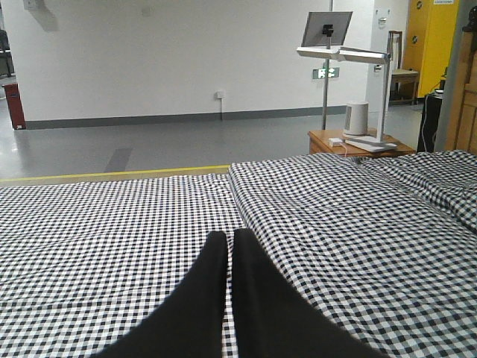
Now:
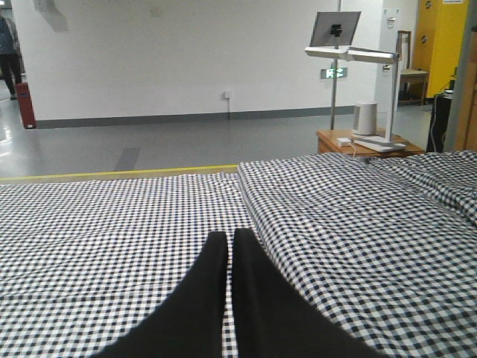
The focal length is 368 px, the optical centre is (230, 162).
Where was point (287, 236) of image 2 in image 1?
[278, 238]
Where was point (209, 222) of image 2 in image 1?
[199, 224]
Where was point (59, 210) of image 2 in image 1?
[46, 213]
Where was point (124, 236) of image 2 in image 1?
[113, 239]
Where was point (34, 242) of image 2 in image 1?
[20, 247]
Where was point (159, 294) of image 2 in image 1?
[147, 300]
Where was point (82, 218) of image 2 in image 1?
[70, 222]
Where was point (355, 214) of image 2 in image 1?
[347, 215]
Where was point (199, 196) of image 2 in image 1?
[190, 198]
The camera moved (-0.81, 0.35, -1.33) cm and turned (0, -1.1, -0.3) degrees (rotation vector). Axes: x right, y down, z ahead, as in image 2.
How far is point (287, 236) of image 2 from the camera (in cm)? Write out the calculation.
Match in image 1: (278, 238)
Lens distortion: small
With the camera's turn undone = (278, 238) rotated by (0, 1.1, 0.3) degrees = (285, 238)
Disparity in x = 285 − 287 = -2 px, too small to triangulate
Depth ≈ 91.2 cm
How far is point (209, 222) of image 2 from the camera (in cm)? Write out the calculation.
Match in image 1: (199, 224)
Lens distortion: small
With the camera's turn undone = (199, 224) rotated by (0, 1.1, 0.3) degrees = (206, 224)
Disparity in x = 206 − 209 = -3 px, too small to triangulate
Depth ≈ 113.0 cm
